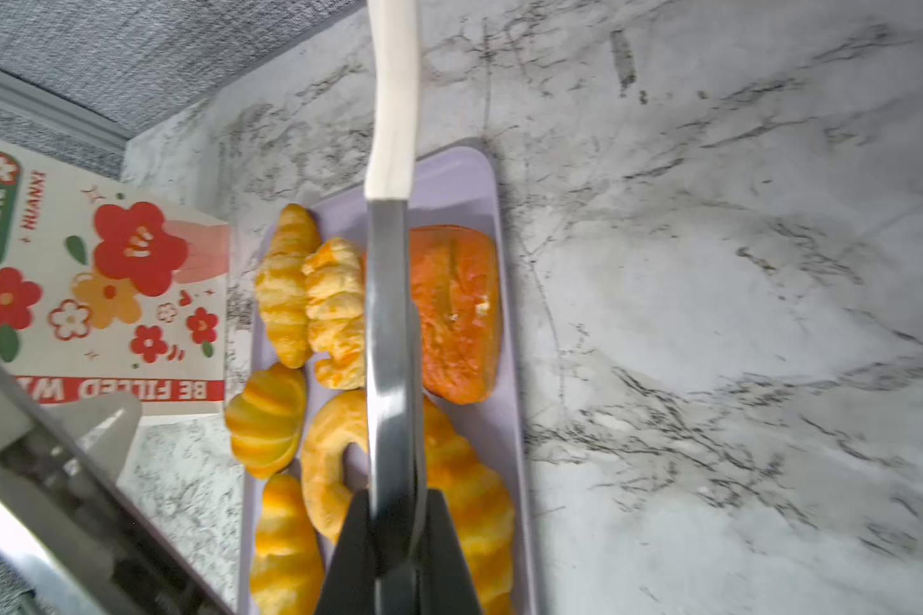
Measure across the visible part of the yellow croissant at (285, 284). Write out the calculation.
Physical size: about 13.2 cm
Opposite edges: (279, 358), (292, 204)
Size in pixels = sqrt((292 - 279)^2 + (358 - 204)^2) = 155 px
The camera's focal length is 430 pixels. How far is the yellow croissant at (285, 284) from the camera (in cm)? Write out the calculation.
Depth = focal length * physical size / size in pixels = 430 * 13.2 / 155 = 36.6 cm
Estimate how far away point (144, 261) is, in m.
0.426
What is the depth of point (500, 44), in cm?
33.3
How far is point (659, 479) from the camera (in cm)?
22.1
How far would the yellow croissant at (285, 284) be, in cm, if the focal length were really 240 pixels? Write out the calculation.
Depth = focal length * physical size / size in pixels = 240 * 13.2 / 155 = 20.4 cm
